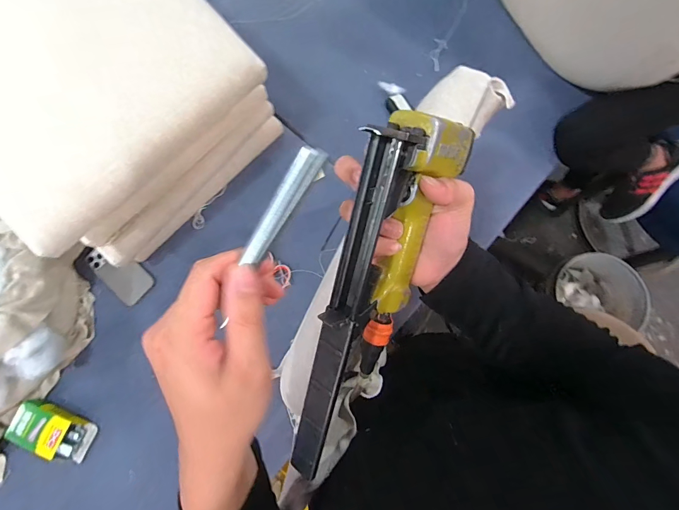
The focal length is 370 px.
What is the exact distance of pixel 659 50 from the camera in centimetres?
73.4

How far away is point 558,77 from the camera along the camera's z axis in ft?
3.038

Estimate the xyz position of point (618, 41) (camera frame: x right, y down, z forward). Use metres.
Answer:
(0.598, -0.456, 0.787)

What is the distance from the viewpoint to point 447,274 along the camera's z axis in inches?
13.78

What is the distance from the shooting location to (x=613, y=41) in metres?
0.796

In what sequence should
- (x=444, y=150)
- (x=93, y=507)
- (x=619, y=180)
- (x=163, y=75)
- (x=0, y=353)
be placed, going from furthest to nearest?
1. (x=619, y=180)
2. (x=93, y=507)
3. (x=0, y=353)
4. (x=163, y=75)
5. (x=444, y=150)

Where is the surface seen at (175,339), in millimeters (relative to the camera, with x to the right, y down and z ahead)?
(-96, 49, 215)

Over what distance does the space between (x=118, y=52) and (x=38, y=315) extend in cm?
50.1

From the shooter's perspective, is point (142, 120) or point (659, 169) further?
point (659, 169)

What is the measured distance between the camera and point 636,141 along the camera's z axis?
948 millimetres

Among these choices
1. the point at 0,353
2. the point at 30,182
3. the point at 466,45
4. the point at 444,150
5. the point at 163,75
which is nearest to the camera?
the point at 444,150

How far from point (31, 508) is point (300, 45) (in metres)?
1.153

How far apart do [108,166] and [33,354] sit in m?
0.411

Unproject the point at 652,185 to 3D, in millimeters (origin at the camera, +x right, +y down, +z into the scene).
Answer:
(856, -189, 1007)

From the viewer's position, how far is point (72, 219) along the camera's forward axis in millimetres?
536

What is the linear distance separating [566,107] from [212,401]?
38.90 inches

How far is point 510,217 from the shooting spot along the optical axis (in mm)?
866

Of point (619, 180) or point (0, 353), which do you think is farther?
point (619, 180)

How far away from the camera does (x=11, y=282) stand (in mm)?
682

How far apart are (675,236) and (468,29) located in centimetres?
83.9

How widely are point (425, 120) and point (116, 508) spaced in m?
0.959

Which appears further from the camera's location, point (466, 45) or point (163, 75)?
point (466, 45)

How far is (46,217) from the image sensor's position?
525mm
